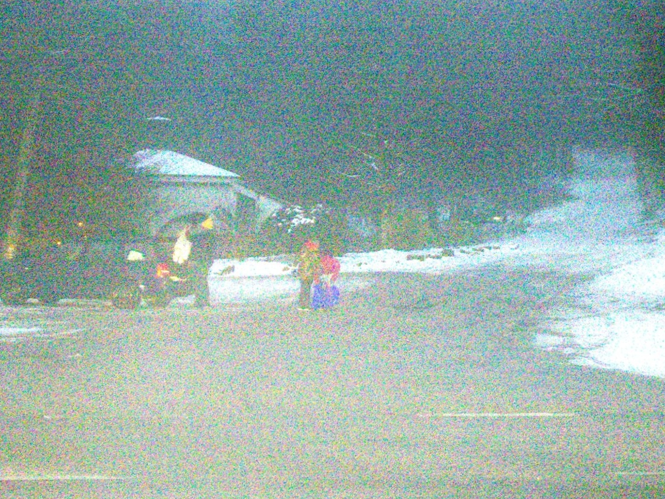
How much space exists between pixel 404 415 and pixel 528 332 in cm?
1475

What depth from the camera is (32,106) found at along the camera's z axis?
43.5 metres

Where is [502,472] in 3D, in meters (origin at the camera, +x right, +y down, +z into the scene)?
(1.07, 1.39, 11.71)

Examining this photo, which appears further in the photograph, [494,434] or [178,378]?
[178,378]

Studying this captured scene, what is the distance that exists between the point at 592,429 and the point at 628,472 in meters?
2.49

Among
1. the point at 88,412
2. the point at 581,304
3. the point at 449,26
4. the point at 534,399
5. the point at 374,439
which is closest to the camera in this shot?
the point at 374,439

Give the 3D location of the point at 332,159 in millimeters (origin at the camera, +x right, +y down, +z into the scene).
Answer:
(7, -3324, 69065)

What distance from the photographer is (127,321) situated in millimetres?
31120

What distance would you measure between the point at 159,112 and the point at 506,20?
2349cm

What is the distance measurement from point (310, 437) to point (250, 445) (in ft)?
1.66

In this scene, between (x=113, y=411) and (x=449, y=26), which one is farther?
(x=449, y=26)

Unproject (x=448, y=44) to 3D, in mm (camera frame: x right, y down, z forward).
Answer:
(4143, -7293, 66378)

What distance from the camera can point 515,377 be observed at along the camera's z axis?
20183 millimetres

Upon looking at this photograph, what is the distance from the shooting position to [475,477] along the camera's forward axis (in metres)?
11.2

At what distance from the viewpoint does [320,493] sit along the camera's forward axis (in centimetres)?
1049

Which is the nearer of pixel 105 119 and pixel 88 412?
pixel 88 412

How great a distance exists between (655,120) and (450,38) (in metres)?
28.5

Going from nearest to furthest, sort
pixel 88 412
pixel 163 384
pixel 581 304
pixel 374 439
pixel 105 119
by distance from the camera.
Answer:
pixel 374 439 → pixel 88 412 → pixel 163 384 → pixel 581 304 → pixel 105 119

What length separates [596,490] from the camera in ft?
35.5

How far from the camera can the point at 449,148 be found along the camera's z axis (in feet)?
223

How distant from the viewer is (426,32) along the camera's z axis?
2614 inches

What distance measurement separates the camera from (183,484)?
1099cm

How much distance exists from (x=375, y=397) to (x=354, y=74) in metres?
49.2
